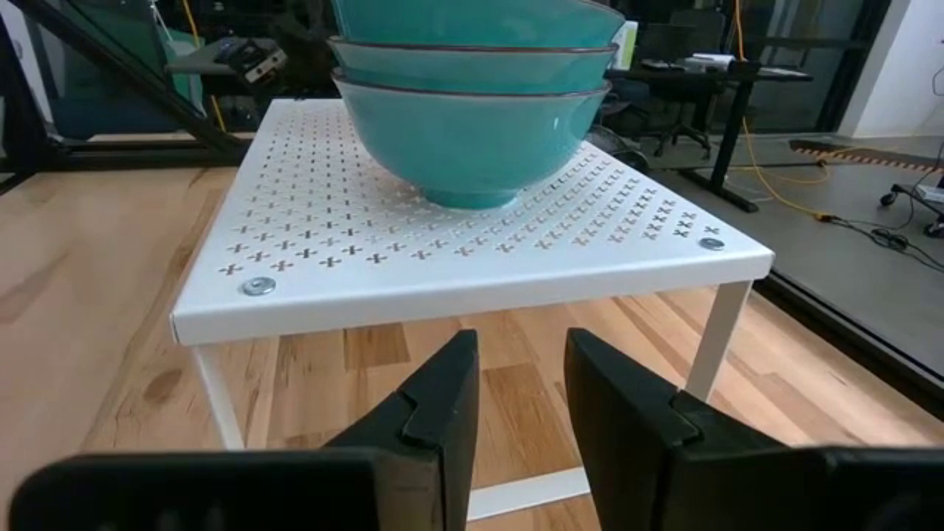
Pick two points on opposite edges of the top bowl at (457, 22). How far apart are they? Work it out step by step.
Real size ~ 10.3 cm
Opposite edges: (338, 23), (621, 23)
Size in the image = 621 - 338 = 283 px
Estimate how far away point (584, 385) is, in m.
0.09
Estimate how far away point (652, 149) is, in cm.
353.9
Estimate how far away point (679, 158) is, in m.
3.52
